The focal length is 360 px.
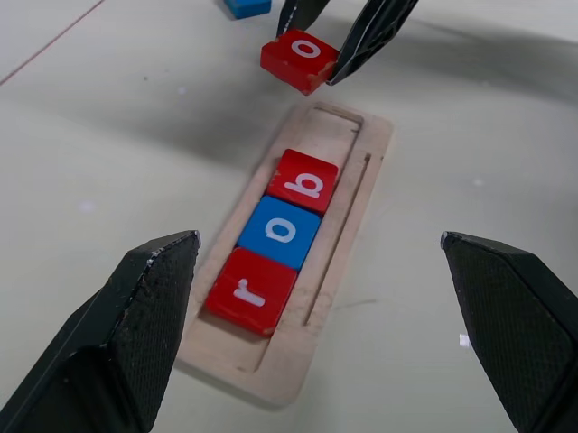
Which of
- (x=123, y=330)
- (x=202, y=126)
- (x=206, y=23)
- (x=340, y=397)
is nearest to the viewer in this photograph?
(x=123, y=330)

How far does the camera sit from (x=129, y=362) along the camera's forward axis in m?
0.063

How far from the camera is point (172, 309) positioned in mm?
83

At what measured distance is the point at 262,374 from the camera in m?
0.139

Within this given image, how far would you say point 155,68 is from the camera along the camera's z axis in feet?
0.730

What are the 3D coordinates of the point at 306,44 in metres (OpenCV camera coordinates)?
(0.009, -0.083, 0.168)

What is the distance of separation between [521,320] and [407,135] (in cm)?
16.0

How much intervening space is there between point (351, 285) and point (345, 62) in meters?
0.104

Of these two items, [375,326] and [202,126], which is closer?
[375,326]

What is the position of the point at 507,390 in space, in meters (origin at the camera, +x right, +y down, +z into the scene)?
(0.046, 0.036, 0.073)

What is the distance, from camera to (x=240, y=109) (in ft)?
0.697

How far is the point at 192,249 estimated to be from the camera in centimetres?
10.0

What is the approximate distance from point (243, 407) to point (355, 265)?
0.254ft

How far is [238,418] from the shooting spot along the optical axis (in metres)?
0.131

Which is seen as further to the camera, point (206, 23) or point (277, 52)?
point (206, 23)

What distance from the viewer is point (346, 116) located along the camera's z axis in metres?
0.211

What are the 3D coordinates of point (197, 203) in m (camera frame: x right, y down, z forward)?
(-0.045, -0.007, 0.176)

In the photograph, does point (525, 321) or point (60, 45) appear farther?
point (60, 45)

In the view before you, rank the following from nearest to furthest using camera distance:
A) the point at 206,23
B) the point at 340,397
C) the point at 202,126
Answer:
the point at 340,397, the point at 202,126, the point at 206,23

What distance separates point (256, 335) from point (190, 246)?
0.220 ft

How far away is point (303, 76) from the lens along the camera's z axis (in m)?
0.160

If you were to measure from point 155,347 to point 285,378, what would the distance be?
3.16 inches

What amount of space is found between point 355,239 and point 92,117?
159mm
